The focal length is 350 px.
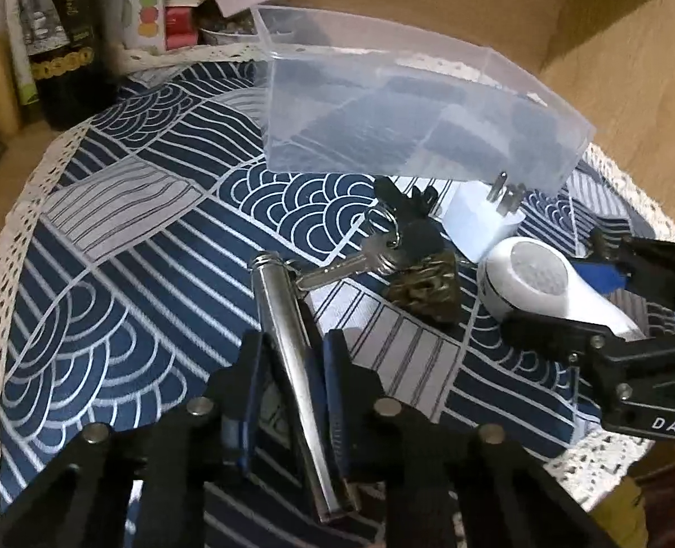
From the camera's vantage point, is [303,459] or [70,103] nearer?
[303,459]

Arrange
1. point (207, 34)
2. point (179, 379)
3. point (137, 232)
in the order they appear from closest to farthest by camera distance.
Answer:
point (179, 379), point (137, 232), point (207, 34)

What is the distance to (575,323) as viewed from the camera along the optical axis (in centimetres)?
12.2

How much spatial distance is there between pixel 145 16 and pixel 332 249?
0.879ft

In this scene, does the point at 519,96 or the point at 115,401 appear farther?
the point at 519,96

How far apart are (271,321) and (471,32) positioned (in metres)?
0.498

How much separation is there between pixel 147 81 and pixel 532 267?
31.5cm

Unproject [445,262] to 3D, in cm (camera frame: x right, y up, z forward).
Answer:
(4.6, 0.4, 14.3)

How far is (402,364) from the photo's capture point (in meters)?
0.134

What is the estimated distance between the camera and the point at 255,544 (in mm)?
79

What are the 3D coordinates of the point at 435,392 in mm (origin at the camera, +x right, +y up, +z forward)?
(40, -47, 128)

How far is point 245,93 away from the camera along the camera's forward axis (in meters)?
0.241

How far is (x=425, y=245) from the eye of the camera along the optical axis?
0.518 feet

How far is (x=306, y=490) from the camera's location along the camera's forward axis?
90mm

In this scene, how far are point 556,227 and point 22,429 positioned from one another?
1.097 feet

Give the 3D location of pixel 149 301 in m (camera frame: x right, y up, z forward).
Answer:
(-0.073, -0.012, 0.122)

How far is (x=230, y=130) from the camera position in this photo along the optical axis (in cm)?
20.4

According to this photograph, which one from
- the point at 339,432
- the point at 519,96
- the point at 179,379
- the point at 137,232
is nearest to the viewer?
the point at 339,432

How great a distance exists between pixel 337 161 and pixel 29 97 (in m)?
0.284

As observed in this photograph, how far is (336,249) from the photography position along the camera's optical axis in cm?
16.6

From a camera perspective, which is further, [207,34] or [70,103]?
[207,34]

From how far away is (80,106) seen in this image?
0.192 m

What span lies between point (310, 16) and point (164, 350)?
28.2 cm
